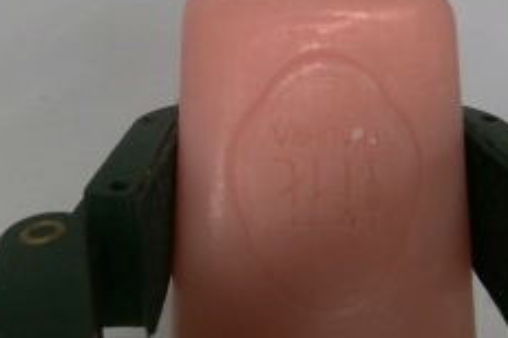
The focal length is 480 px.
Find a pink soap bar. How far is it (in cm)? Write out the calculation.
Pixel: (321, 252)
Edges: (180, 177), (462, 177)
Apparent size = 462 - 180 = 282 px
Actual size: about 4.8 cm
Distance from the camera = focal length * actual size / apparent size = 480 * 4.8 / 282 = 8.2 cm
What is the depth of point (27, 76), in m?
0.15
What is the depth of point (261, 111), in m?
0.08
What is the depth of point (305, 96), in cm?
8.0
